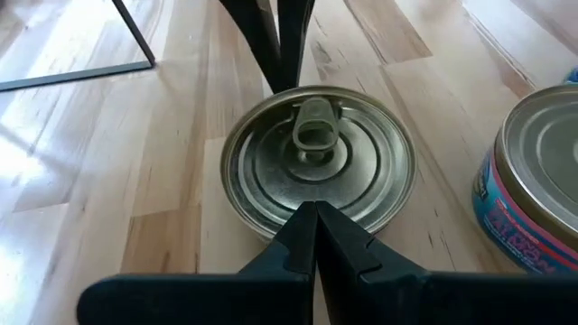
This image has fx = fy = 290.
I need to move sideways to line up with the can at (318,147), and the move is 0.1 centimeters right.
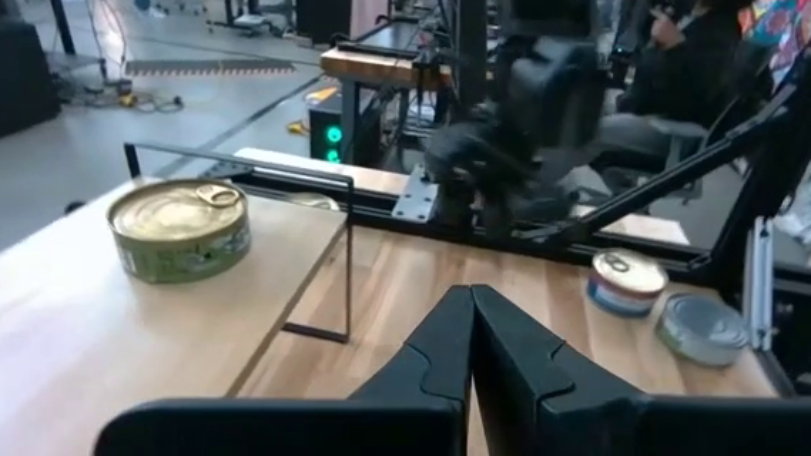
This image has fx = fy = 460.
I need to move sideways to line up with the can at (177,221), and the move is 17.6 centimeters left.
